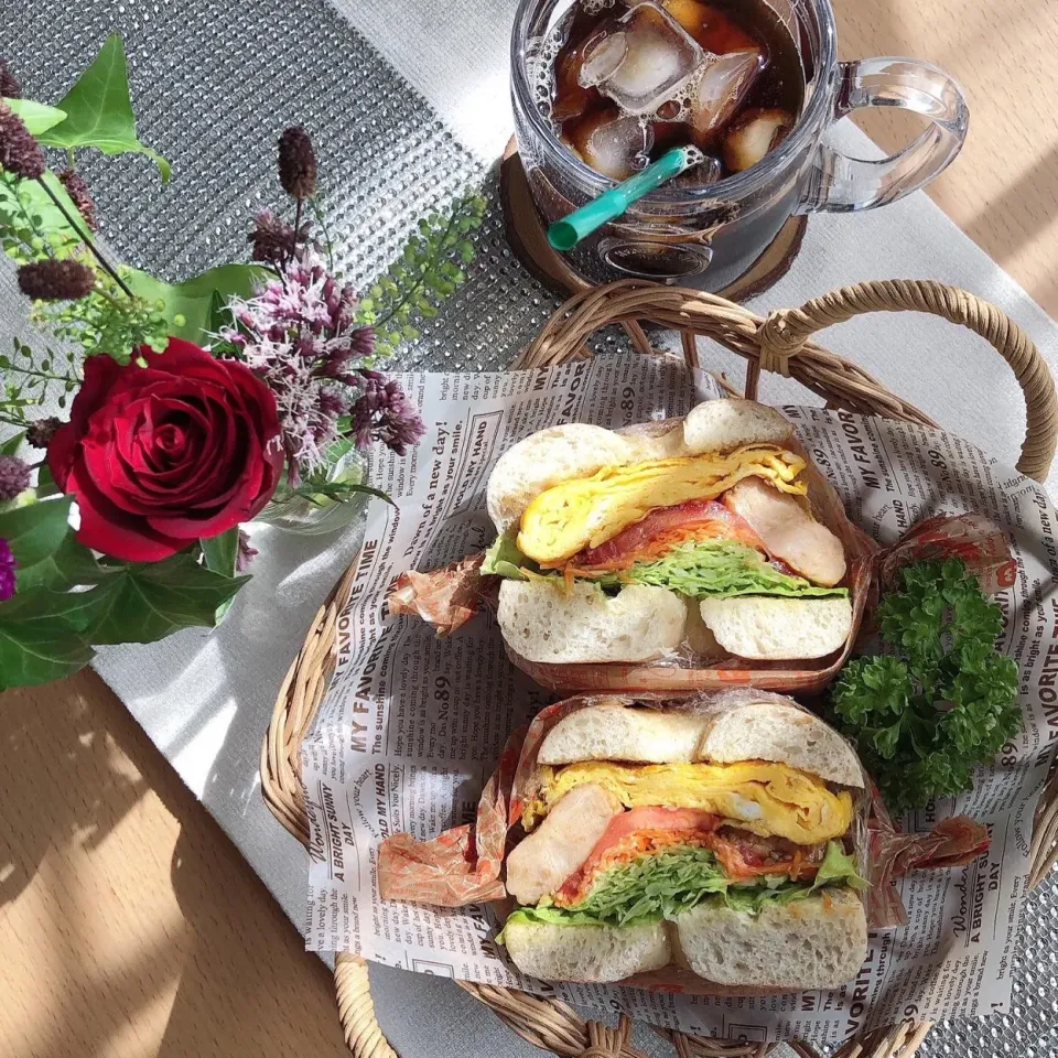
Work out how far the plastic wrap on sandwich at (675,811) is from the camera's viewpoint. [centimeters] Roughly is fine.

approx. 50 cm

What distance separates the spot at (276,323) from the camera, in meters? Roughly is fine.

approx. 0.40 m

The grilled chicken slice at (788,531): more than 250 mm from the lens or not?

yes

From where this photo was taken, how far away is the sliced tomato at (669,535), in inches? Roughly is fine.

approx. 20 in

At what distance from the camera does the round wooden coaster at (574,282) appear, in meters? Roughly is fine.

approx. 0.57 m

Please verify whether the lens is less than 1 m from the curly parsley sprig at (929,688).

yes

